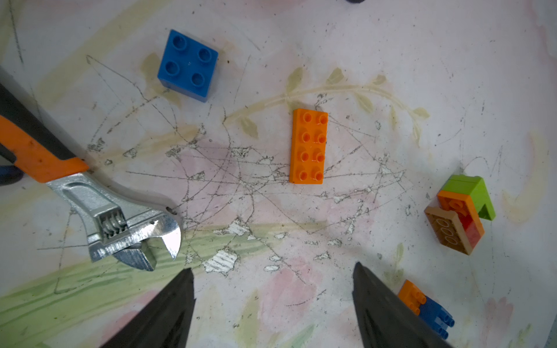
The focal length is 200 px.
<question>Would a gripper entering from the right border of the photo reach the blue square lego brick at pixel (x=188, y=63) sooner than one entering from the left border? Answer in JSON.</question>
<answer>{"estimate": "no"}</answer>
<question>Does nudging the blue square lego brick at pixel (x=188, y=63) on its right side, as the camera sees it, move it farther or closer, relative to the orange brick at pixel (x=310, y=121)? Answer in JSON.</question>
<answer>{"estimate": "farther"}</answer>
